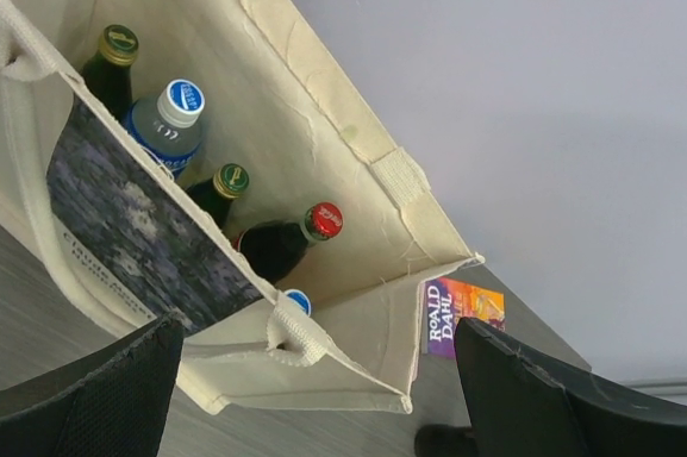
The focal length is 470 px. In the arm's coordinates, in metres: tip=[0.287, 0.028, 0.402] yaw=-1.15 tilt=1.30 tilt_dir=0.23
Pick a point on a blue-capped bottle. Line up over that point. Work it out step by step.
Blue-capped bottle: pixel (163, 123)
Going straight down, the gripper lands at: (93, 407)
Offset right in the picture: about -0.017 m, ignoring height (the point only appears right of the landing spot because of the viewpoint)
Offset up in the picture: about 0.198 m
Picture right, in the arm's axes = (cos(yaw), sin(yaw)) = (cos(-1.15), sin(-1.15)) = (0.408, -0.913)
Picture up, in the arm's axes = (-sin(yaw), cos(yaw)) = (0.913, 0.408)
Move = offset right * picture right + offset up * picture up = -0.017 * (0.408, -0.913) + 0.198 * (0.913, 0.408) = (0.174, 0.096) m
New position = tip + move = (0.287, 0.028) + (0.174, 0.096) = (0.461, 0.124) m
Distance to move = sqrt(0.174^2 + 0.096^2) = 0.199 m
Lined up before the move (within 0.02 m)? 0.199 >= 0.02, so no
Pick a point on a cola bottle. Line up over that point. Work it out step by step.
Cola bottle: pixel (275, 245)
Going straight down, the gripper lands at: (93, 407)
Offset right in the picture: about 0.088 m
Offset up in the picture: about 0.124 m
Picture right, in the arm's axes = (cos(yaw), sin(yaw)) = (cos(-1.15), sin(-1.15)) = (0.408, -0.913)
Picture up, in the arm's axes = (-sin(yaw), cos(yaw)) = (0.913, 0.408)
Move = offset right * picture right + offset up * picture up = 0.088 * (0.408, -0.913) + 0.124 * (0.913, 0.408) = (0.149, -0.030) m
New position = tip + move = (0.287, 0.028) + (0.149, -0.030) = (0.436, -0.002) m
Distance to move = sqrt(0.149^2 + (-0.030)^2) = 0.152 m
Lined up before the move (within 0.02 m)? 0.152 >= 0.02, so no
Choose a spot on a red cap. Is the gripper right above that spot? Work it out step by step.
Red cap: pixel (325, 218)
Going straight down, the gripper lands at: (93, 407)
Offset right in the picture: about 0.097 m
Offset up in the picture: about 0.125 m
Picture right, in the arm's axes = (cos(yaw), sin(yaw)) = (cos(-1.15), sin(-1.15)) = (0.408, -0.913)
Picture up, in the arm's axes = (-sin(yaw), cos(yaw)) = (0.913, 0.408)
Move = offset right * picture right + offset up * picture up = 0.097 * (0.408, -0.913) + 0.125 * (0.913, 0.408) = (0.154, -0.038) m
New position = tip + move = (0.287, 0.028) + (0.154, -0.038) = (0.441, -0.010) m
Distance to move = sqrt(0.154^2 + (-0.038)^2) = 0.159 m
Lined up (within 0.02 m)? 0.159 >= 0.02, so no
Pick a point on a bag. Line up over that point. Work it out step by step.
Bag: pixel (42, 156)
Going straight down, the gripper lands at: (93, 407)
Offset right in the picture: about -0.088 m
Offset up in the picture: about 0.134 m
Picture right, in the arm's axes = (cos(yaw), sin(yaw)) = (cos(-1.15), sin(-1.15)) = (0.408, -0.913)
Picture up, in the arm's axes = (-sin(yaw), cos(yaw)) = (0.913, 0.408)
Move = offset right * picture right + offset up * picture up = -0.088 * (0.408, -0.913) + 0.134 * (0.913, 0.408) = (0.086, 0.135) m
New position = tip + move = (0.287, 0.028) + (0.086, 0.135) = (0.373, 0.163) m
Distance to move = sqrt(0.086^2 + 0.135^2) = 0.160 m
Lined up before the move (within 0.02 m)? 0.160 >= 0.02, so no
